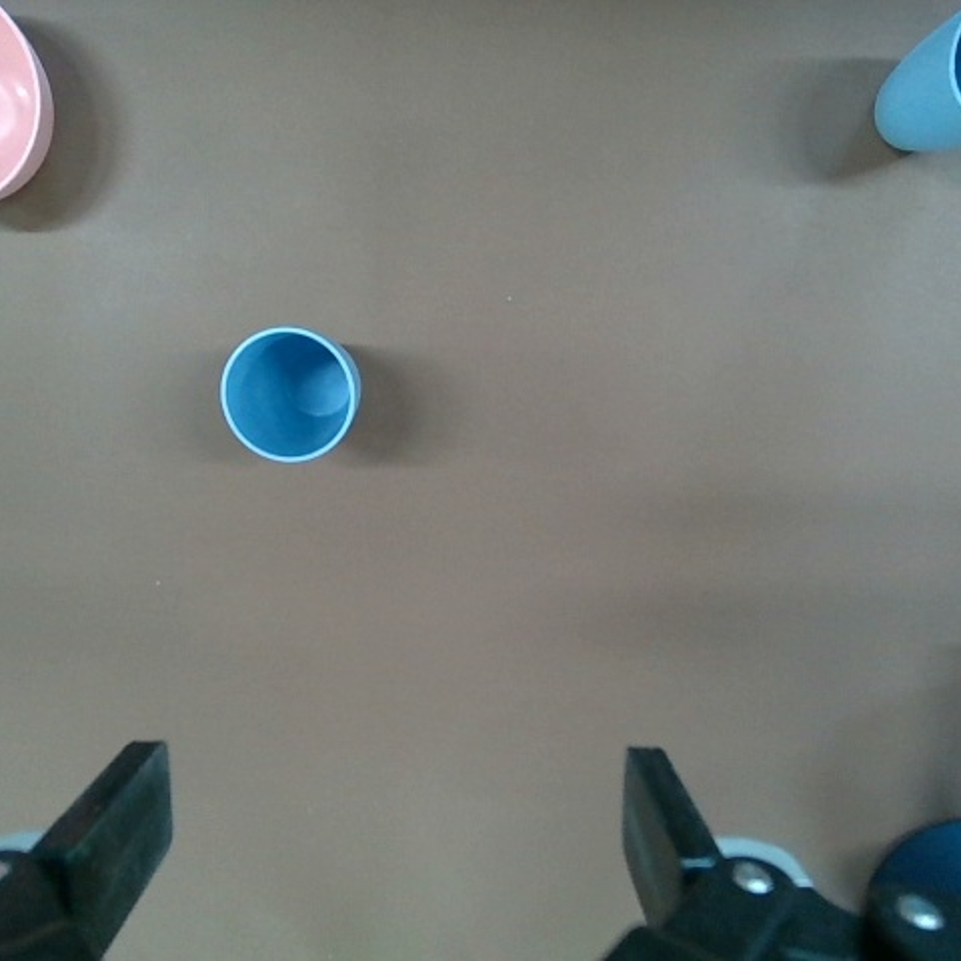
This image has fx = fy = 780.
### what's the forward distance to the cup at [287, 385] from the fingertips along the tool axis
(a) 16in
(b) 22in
a

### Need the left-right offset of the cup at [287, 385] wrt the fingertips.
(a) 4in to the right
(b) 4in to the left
b

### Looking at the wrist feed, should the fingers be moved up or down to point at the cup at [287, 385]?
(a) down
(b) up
b

